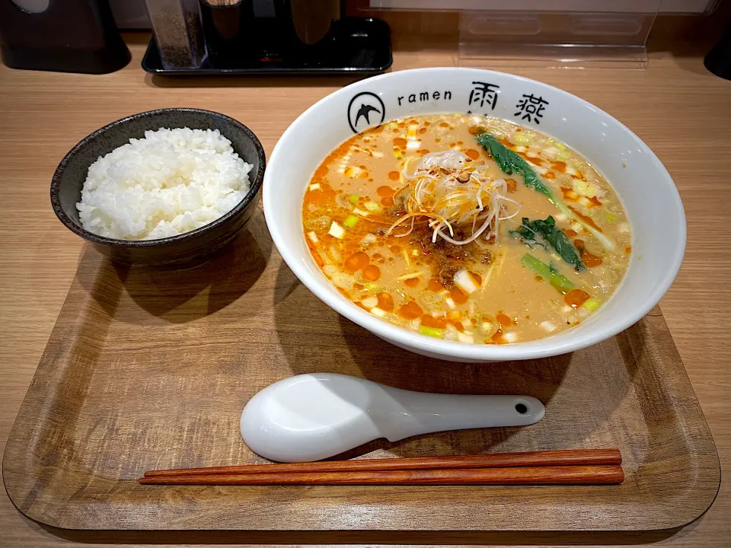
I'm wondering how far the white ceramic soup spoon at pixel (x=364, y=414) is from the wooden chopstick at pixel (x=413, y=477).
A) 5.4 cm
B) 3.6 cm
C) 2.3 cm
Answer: B) 3.6 cm
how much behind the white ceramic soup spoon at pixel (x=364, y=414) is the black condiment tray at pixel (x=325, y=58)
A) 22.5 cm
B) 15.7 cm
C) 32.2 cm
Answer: A) 22.5 cm
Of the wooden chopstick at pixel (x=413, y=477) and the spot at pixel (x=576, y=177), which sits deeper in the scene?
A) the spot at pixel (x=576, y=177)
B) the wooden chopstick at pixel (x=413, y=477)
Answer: A) the spot at pixel (x=576, y=177)
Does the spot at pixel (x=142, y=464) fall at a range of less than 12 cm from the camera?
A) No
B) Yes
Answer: A) No
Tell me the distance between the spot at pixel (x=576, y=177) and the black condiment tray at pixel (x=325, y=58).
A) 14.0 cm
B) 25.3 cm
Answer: B) 25.3 cm
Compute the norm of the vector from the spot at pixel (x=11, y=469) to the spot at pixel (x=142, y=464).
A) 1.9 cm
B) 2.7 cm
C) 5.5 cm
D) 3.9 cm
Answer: C) 5.5 cm
